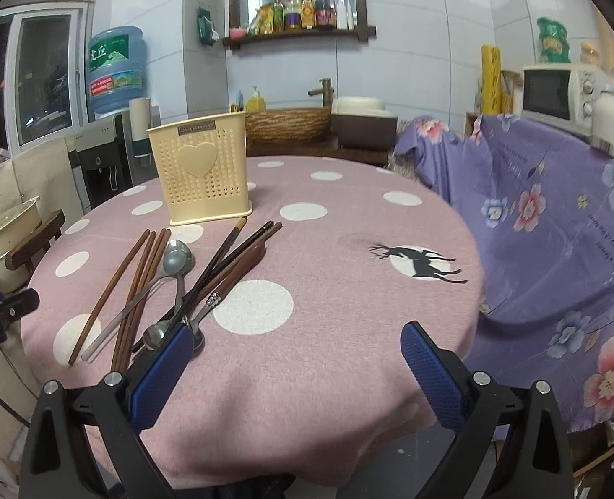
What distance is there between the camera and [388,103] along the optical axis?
109.9 centimetres

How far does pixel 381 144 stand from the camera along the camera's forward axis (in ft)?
2.61

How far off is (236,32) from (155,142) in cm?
112.5

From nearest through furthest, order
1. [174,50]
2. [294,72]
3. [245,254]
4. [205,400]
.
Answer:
1. [205,400]
2. [245,254]
3. [174,50]
4. [294,72]

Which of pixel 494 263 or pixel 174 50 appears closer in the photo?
pixel 494 263

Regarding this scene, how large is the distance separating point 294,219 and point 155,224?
228 mm

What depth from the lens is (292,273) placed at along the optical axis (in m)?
0.26

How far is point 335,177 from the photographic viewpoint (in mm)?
536

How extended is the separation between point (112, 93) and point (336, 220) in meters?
1.02

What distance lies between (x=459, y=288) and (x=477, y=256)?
0.263ft

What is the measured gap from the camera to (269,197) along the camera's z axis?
1.453ft

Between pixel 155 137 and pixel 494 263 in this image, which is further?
pixel 494 263

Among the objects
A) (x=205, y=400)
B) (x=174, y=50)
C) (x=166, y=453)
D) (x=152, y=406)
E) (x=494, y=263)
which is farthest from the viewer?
(x=174, y=50)

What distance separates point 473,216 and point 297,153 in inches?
25.75

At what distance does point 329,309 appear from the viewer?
0.702 ft

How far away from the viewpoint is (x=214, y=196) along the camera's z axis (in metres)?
0.36

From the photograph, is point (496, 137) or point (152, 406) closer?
point (152, 406)

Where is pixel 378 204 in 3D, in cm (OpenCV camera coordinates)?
(11.7, -7.4, 41.0)

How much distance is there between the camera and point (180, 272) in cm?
25.0

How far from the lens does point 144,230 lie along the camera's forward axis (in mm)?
354

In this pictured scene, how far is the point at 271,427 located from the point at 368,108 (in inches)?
33.38

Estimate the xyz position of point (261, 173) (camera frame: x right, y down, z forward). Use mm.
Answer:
(-106, -177, 580)

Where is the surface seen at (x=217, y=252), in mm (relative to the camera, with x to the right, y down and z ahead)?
(-99, 3, 276)
